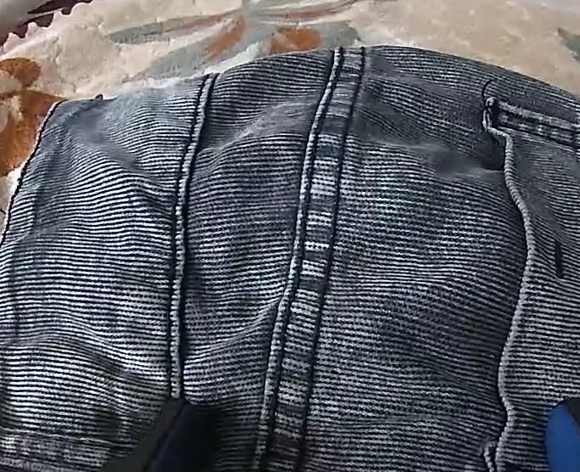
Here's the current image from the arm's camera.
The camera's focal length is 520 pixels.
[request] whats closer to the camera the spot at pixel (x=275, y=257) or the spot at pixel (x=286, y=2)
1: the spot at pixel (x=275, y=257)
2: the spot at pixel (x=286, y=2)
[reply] 1: the spot at pixel (x=275, y=257)
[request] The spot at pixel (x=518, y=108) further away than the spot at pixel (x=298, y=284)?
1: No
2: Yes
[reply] 2: Yes
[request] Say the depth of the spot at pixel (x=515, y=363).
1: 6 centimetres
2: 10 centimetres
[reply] 2: 10 centimetres
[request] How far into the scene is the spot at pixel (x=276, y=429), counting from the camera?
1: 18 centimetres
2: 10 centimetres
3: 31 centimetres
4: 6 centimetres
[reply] 2: 10 centimetres
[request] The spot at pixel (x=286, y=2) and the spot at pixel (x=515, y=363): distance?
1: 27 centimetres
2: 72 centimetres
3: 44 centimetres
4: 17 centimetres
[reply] 1: 27 centimetres
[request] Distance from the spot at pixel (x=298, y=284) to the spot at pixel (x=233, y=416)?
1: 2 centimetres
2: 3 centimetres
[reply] 2: 3 centimetres
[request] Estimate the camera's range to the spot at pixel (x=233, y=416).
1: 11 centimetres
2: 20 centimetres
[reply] 1: 11 centimetres
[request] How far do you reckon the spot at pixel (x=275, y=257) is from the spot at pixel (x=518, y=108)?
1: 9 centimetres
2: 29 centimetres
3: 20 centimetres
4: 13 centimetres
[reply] 1: 9 centimetres
